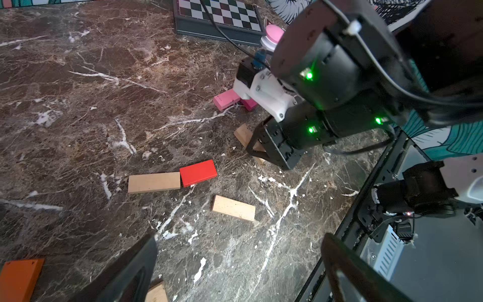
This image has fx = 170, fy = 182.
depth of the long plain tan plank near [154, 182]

Somewhere near 0.269 m.

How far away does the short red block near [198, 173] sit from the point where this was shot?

Estimated at 0.295 m.

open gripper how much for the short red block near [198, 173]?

About 0.031 m across.

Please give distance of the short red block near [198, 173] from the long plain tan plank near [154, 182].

It comes to 0.070 m.

